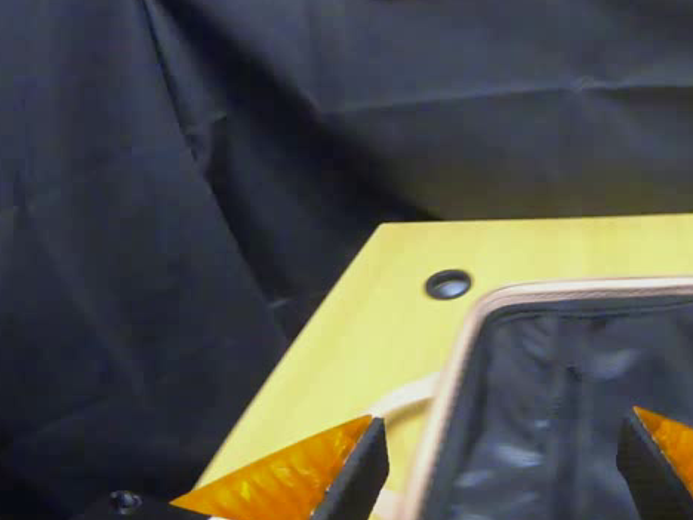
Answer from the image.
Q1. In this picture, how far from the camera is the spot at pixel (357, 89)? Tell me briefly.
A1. 53 cm.

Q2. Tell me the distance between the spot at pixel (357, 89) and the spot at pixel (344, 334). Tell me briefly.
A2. Looks like 31 cm.

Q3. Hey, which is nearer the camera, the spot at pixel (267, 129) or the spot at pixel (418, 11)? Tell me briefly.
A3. Looks like the spot at pixel (418, 11).

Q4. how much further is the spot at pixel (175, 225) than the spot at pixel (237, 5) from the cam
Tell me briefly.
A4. It's 14 cm farther away.

